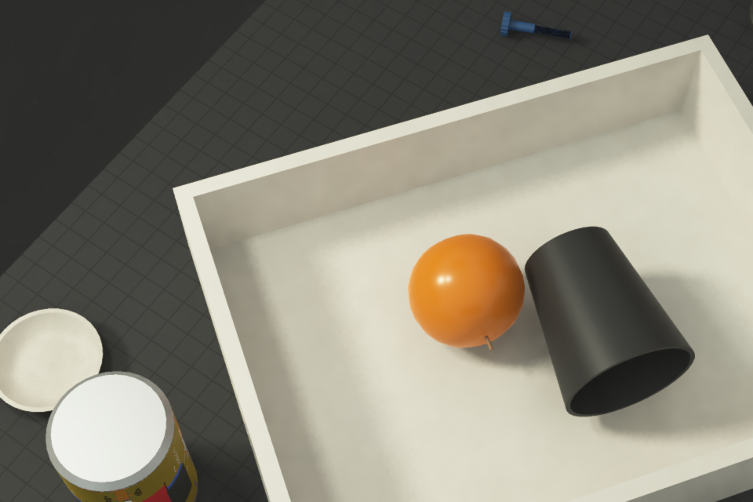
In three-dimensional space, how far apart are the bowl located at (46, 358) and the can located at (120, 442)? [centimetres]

16.9 cm

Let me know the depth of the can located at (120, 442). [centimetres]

70.5 cm

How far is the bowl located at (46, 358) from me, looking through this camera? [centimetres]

84.9 cm

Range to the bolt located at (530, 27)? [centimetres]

98.1 cm

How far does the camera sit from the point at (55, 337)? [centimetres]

85.7 cm

